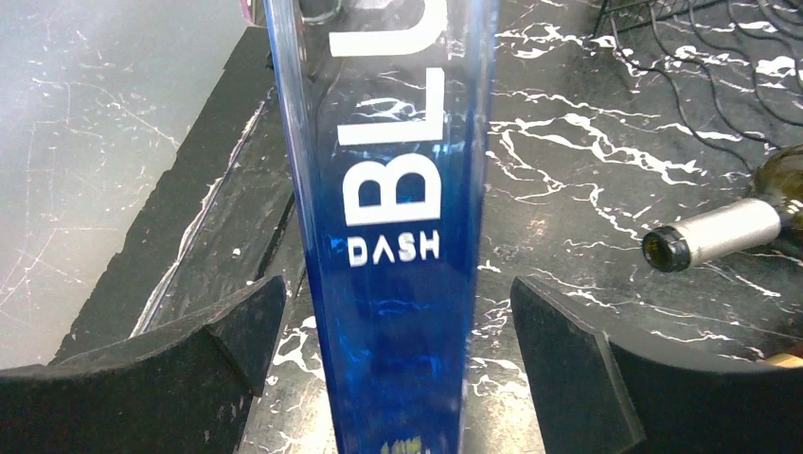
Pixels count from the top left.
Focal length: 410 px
[INFO] tool tip to the dark green wine bottle at pixel (759,221) along axis (centimeters): 7
[INFO] end effector tip to the blue bottle at pixel (383,61) distance (centimeters): 8
[INFO] the wine rack at pixel (728,30) L-R distance from jaws (centimeters; use signs: + is right): +32
[INFO] lateral correction for the dark green wine bottle at pixel (759,221) (centimeters; count right as positive): +21
[INFO] fingertip plane to the wine rack at pixel (728,30) (centimeters): 31
